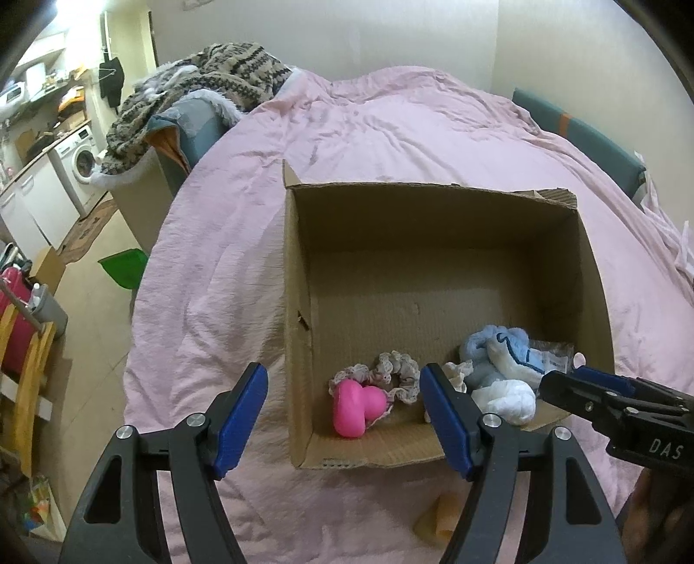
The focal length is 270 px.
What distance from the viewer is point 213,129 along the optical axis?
44.8 cm

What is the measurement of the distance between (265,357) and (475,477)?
23.0cm

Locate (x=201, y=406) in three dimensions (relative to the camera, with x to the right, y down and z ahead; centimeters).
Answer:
(-14.1, 11.0, 22.0)

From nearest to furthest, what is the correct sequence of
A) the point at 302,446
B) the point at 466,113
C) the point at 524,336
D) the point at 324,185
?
the point at 302,446 < the point at 324,185 < the point at 524,336 < the point at 466,113

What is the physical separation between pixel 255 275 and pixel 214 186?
0.623ft

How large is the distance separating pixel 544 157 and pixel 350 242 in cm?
93.2

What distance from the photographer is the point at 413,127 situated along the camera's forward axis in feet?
2.40

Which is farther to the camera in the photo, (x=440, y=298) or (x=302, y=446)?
(x=440, y=298)

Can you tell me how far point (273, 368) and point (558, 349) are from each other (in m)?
0.29

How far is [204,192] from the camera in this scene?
354mm

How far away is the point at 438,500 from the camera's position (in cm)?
16.7

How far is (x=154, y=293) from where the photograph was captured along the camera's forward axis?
10.73 inches

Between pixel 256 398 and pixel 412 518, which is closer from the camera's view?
pixel 256 398

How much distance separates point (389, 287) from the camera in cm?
26.2

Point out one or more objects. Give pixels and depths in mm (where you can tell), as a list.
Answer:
- pink bed cover [208, 242]: 324 mm
- cardboard box [299, 277]

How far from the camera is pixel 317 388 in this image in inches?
8.99

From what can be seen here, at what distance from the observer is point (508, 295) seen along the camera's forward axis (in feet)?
0.86

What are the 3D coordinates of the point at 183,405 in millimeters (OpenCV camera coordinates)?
(-166, 114, 223)
